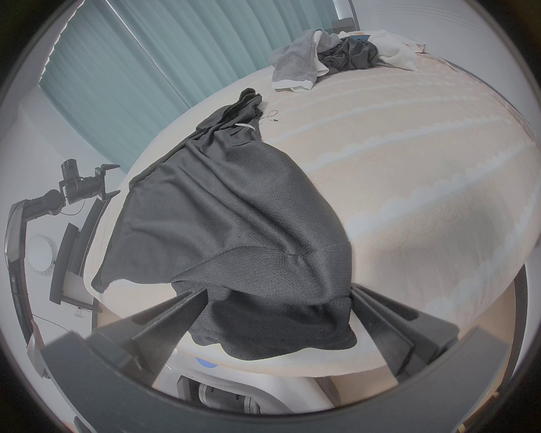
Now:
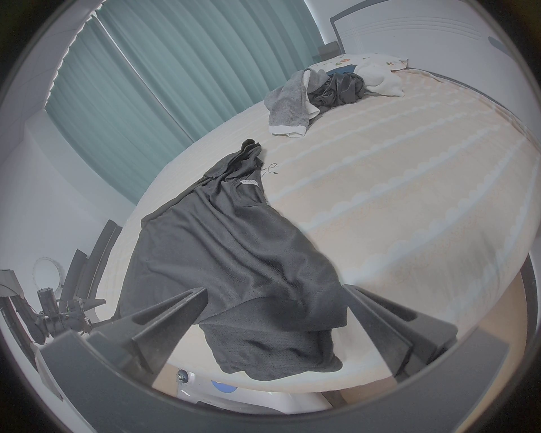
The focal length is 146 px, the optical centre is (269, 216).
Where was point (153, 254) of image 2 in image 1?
[137, 213]
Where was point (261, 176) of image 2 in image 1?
[259, 123]
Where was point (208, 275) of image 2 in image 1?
[187, 225]
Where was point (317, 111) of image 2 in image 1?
[326, 69]
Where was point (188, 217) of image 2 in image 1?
[175, 170]
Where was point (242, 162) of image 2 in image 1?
[239, 111]
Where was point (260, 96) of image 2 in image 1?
[266, 65]
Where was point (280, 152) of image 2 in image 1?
[283, 103]
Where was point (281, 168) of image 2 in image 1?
[283, 115]
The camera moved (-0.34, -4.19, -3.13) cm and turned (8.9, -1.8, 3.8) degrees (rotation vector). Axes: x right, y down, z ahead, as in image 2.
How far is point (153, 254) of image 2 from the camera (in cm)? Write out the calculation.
Same point in image 1: (137, 213)
Lens distortion: too large to triangulate
Depth by eye: about 30.9 cm
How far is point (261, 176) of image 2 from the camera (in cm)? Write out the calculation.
Same point in image 1: (259, 123)
Lens distortion: too large to triangulate
Depth by eye: about 28.4 cm
